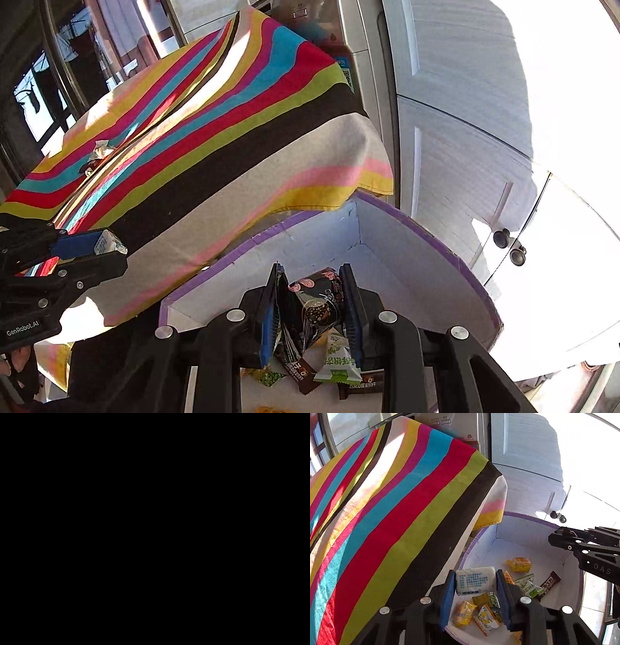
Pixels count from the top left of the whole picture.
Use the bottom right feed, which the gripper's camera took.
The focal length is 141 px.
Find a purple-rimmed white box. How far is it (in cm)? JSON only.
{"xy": [522, 516], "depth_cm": 34.1}
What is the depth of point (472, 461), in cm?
27.8
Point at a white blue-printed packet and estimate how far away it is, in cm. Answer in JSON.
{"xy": [476, 583], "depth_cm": 10.8}
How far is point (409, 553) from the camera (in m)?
0.156
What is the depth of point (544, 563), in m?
0.371
